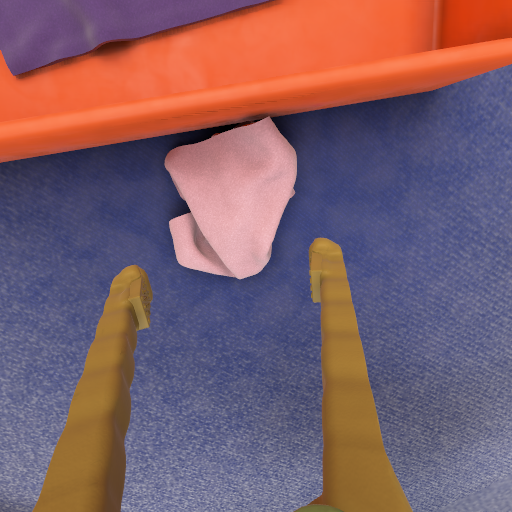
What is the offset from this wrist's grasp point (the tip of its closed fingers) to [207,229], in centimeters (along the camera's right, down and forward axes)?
(-4.2, -4.0, 16.3)

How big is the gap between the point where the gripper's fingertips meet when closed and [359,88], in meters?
0.188

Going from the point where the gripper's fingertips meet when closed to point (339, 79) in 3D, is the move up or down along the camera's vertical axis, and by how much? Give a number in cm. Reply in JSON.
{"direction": "up", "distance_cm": 13.6}

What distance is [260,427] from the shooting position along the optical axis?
504mm

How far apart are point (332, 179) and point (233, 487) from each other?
0.610 m

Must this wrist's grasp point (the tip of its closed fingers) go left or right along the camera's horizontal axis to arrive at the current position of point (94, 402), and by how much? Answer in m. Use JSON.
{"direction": "left", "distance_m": 0.028}

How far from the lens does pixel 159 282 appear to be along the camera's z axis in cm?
39.6

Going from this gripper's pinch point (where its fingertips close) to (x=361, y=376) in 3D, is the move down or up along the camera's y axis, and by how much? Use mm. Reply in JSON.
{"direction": "down", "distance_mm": 23}

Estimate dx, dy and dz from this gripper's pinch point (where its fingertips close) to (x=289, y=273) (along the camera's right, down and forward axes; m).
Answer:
(0.065, 0.017, 0.233)

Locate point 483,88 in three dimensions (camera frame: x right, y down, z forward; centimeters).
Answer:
(27.7, -20.4, 33.9)

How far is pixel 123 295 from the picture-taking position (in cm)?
13.6

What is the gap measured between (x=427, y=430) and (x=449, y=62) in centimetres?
61.2

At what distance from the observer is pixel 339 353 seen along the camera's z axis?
0.266ft

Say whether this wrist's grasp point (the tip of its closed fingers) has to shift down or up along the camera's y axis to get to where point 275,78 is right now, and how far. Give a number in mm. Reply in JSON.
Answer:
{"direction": "up", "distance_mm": 137}

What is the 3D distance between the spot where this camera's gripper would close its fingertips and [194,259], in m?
0.190

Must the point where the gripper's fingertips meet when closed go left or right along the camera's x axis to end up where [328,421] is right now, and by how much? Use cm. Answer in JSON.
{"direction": "right", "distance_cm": 3.2}

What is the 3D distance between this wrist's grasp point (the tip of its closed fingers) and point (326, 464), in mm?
126

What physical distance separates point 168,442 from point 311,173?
0.519 m

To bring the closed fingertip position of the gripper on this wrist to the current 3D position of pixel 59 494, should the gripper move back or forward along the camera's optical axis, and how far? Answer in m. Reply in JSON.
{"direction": "back", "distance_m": 0.118}

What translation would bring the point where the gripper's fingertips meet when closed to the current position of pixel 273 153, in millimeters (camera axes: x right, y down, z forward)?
(34, -116, 120)
